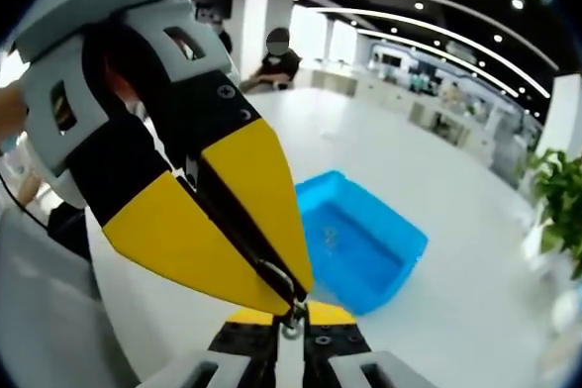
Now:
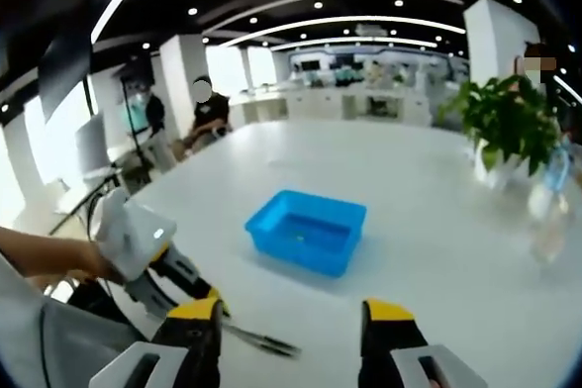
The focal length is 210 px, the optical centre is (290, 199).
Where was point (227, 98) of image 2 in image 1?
[299, 58]
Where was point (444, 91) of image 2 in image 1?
[511, 143]
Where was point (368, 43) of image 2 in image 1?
[454, 63]
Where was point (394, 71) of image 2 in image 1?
[469, 101]
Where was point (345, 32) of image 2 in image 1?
[436, 43]
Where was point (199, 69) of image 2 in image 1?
[280, 22]
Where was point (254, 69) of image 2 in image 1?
[335, 43]
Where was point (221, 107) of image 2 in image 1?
[290, 64]
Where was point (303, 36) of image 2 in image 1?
[393, 30]
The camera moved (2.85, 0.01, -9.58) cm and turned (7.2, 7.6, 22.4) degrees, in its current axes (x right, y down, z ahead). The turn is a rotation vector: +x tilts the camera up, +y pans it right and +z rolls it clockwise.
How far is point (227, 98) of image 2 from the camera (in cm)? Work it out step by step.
In image 1: (299, 58)
Lens distortion: too large to triangulate
Depth by eye ≈ 206.1 cm
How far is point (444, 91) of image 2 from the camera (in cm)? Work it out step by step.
In image 1: (511, 143)
Lens distortion: too large to triangulate
Depth by eye ≈ 166.6 cm
